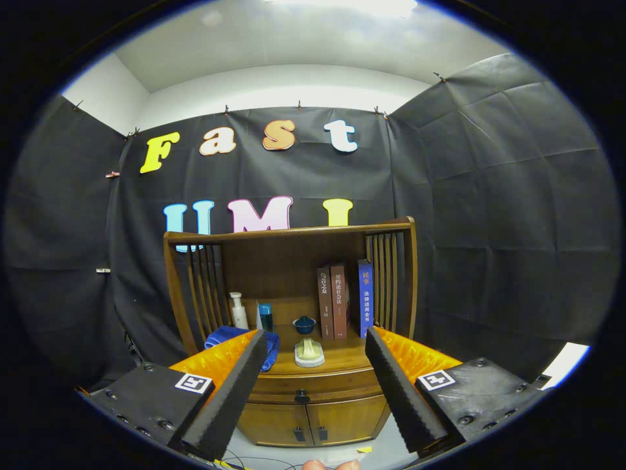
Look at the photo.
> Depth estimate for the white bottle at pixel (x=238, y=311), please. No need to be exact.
60 cm.
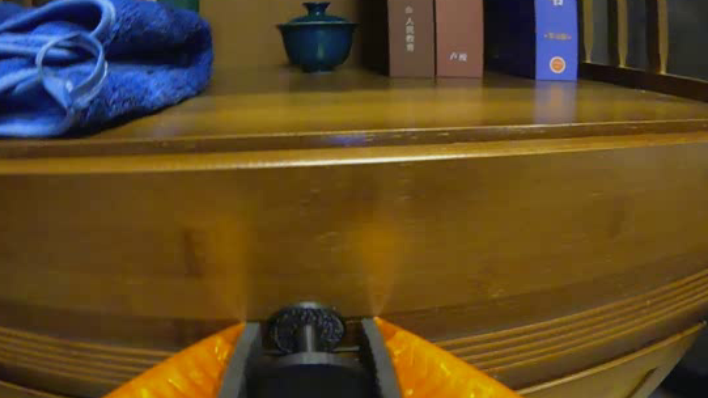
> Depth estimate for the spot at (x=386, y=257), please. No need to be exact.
13 cm.
